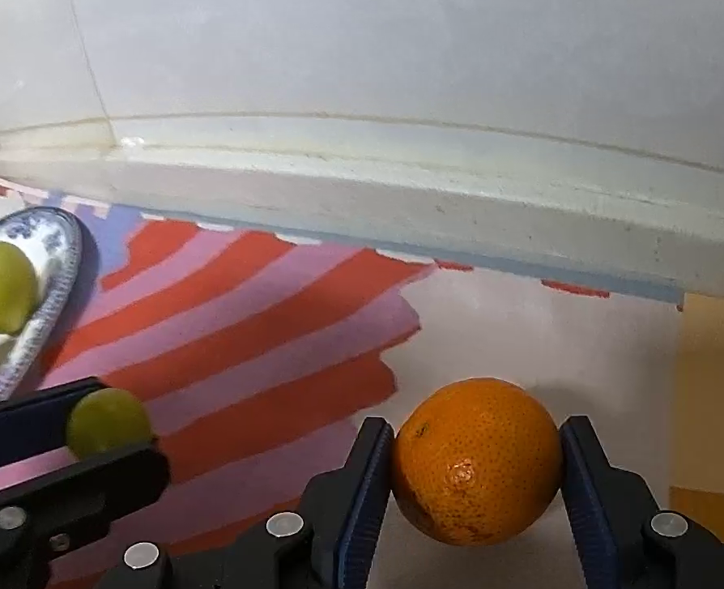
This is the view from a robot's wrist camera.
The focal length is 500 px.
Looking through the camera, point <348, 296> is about 20.1 centimeters away.
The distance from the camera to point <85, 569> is 14.0 centimeters.
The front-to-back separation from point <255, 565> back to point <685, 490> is 5.3 centimeters.
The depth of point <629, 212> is 15.4 centimeters.
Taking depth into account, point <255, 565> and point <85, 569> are 12.4 centimeters apart.
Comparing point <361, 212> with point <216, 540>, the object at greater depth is point <361, 212>.
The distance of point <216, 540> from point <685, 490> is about 15.0 centimeters.
